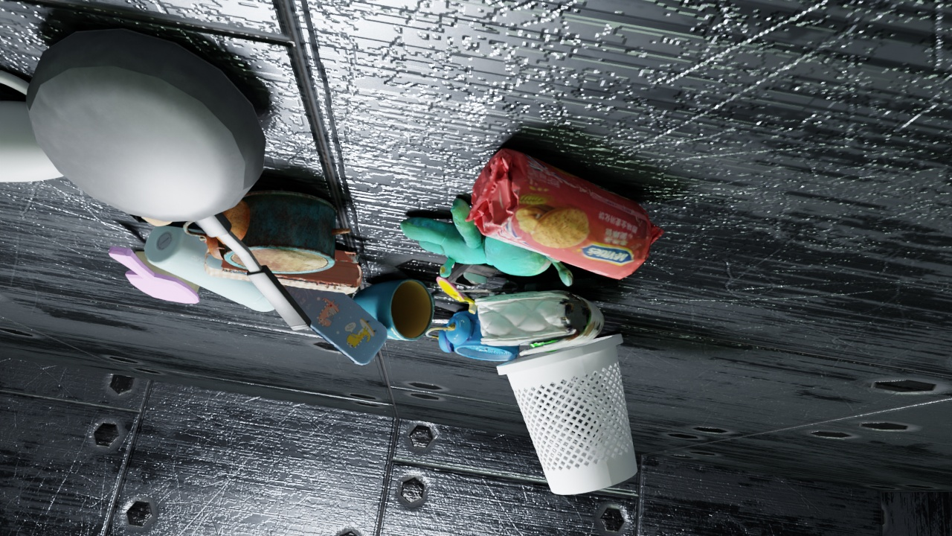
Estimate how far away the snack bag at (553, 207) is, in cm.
59.8
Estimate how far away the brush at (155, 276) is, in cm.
100.6
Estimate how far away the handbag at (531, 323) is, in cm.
85.2
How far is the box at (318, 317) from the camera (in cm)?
87.6
